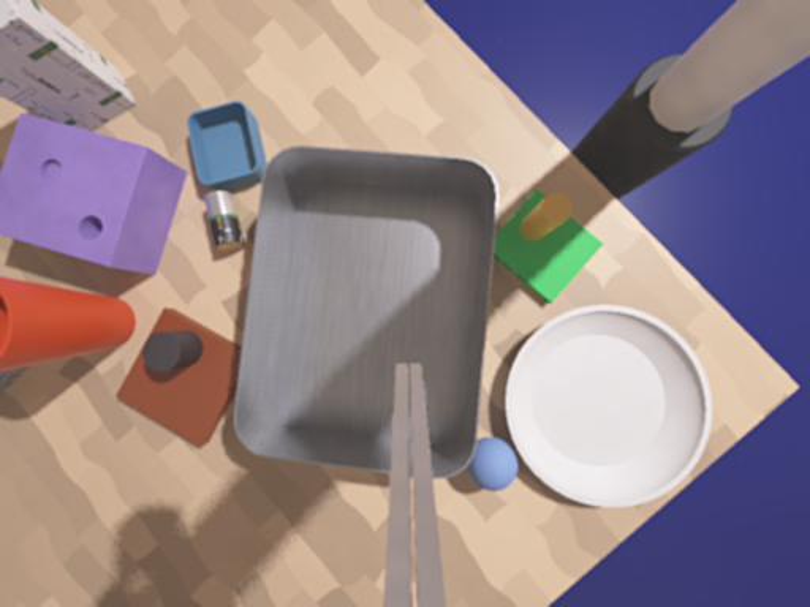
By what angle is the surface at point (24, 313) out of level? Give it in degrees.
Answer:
84 deg
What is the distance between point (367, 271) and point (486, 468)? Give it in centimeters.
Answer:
20 cm
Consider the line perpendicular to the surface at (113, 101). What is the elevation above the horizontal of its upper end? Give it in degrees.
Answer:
0 deg
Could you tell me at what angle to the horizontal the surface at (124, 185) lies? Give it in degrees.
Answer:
1 deg
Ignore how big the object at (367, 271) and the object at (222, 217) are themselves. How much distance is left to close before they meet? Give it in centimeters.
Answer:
4 cm
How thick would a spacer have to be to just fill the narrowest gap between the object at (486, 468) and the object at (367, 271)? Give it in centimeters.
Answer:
1 cm
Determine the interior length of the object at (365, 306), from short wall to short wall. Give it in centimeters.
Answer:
24 cm
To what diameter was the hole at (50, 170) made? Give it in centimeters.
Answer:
2 cm
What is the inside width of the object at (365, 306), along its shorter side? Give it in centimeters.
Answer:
18 cm
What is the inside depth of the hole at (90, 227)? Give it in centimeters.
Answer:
2 cm
